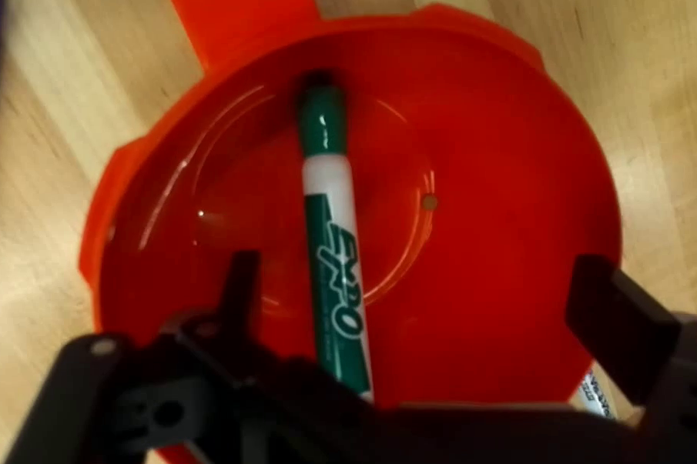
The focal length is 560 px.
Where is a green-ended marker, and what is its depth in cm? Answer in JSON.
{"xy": [329, 192], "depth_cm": 18.4}
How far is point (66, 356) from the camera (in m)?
0.103
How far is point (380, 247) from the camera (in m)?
0.224
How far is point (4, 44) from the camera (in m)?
0.185
